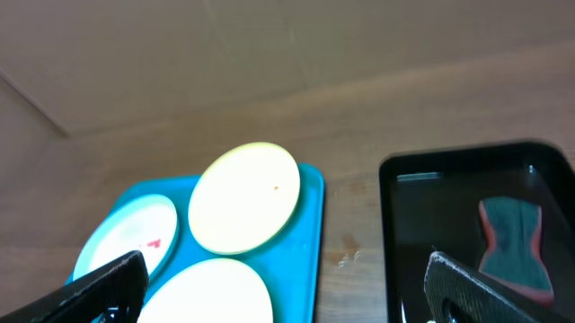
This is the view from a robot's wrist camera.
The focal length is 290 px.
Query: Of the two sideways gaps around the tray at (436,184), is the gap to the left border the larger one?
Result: yes
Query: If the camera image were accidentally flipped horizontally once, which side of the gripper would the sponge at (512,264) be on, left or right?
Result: left
